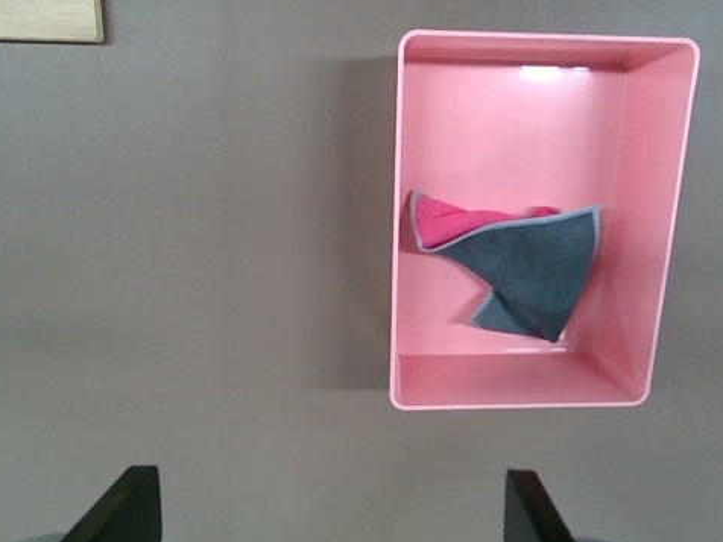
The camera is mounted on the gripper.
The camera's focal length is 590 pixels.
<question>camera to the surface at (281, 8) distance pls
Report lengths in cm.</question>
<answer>The depth is 52.5 cm.</answer>
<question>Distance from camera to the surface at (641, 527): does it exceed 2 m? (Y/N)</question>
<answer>N</answer>
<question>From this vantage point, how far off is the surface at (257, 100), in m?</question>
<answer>Depth: 0.546 m.</answer>
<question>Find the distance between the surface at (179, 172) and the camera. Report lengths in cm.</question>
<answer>Its depth is about 56.0 cm.</answer>
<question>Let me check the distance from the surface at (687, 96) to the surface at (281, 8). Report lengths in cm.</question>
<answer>Close to 35.4 cm.</answer>
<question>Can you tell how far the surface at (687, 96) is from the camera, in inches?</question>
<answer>The surface at (687, 96) sits about 18.4 in away.</answer>
